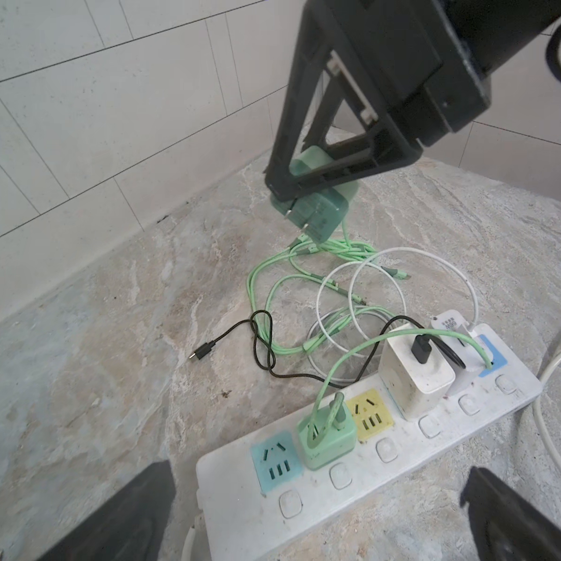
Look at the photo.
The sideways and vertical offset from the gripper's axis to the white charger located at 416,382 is 7.4 cm to the right and 6.8 cm down.
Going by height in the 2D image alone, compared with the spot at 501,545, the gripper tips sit higher.
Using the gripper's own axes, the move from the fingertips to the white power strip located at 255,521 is 4.5 cm to the left, 15.2 cm down and 7.6 cm forward.
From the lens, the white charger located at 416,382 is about 23.0 cm away.
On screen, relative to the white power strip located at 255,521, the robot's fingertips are higher.
